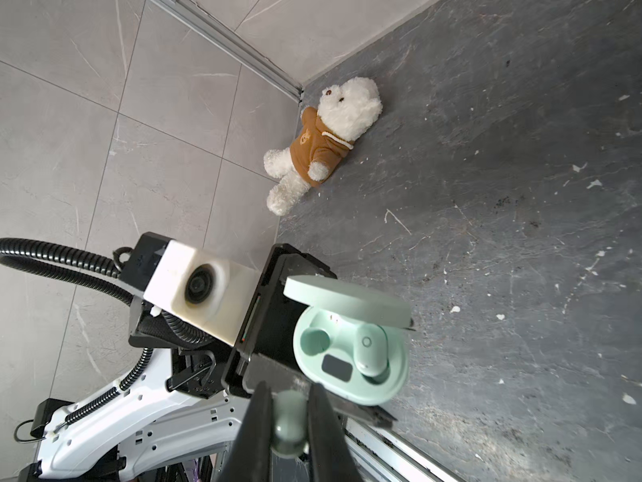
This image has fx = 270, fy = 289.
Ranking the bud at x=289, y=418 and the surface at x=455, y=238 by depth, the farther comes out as the surface at x=455, y=238.
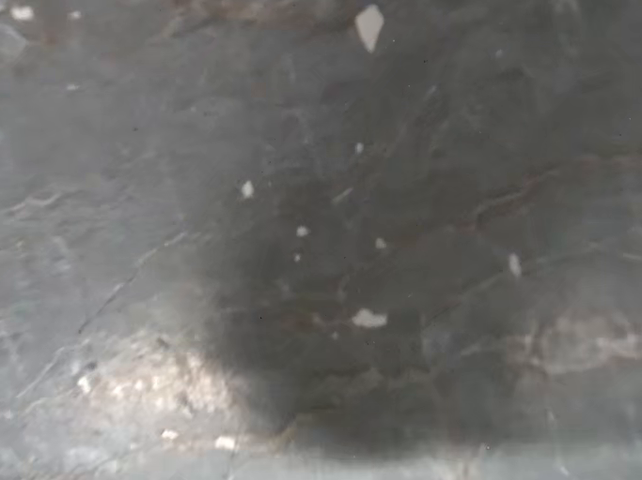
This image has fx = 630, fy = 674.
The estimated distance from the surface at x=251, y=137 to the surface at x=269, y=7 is 20 mm.
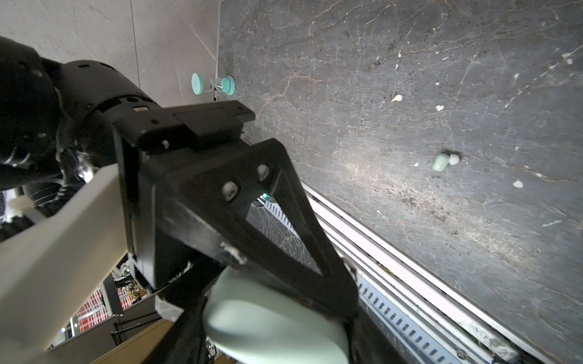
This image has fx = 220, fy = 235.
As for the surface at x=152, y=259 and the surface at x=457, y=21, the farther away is the surface at x=457, y=21.
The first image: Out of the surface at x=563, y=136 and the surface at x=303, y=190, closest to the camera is the surface at x=563, y=136.
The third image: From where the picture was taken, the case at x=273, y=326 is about 76 mm away.
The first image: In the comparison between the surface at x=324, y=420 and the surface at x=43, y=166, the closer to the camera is the surface at x=324, y=420.
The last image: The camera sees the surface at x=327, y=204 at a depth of 435 mm.
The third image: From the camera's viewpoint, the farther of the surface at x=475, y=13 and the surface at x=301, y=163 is the surface at x=301, y=163.
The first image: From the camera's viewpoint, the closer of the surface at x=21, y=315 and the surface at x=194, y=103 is the surface at x=21, y=315.
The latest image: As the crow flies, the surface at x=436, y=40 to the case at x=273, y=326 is 337 mm.
